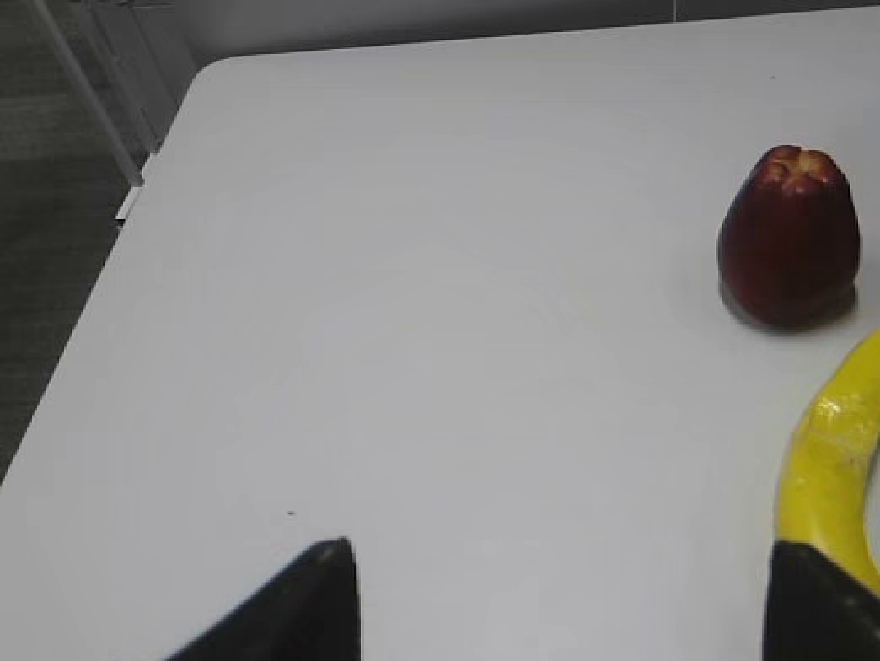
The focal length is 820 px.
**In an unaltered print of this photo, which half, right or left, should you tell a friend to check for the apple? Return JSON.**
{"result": "right"}

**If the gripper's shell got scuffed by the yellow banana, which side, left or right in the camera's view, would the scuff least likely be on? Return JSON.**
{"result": "left"}

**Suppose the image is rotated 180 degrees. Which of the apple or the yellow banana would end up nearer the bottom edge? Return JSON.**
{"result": "the apple"}

